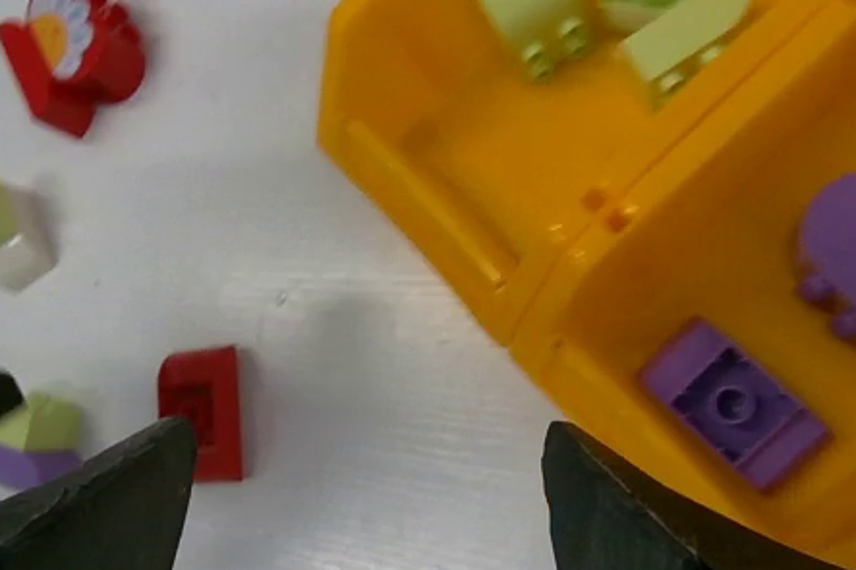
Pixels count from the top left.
[INFO] gap fingertips the purple lego at pixel column 700, row 375: 0.158 m
[INFO] lateral move to align with the pale green lego at pixel column 534, row 4: right: 0.055 m
[INFO] forward fingertip travel left to the pale green lego at pixel column 534, row 4: 0.189 m
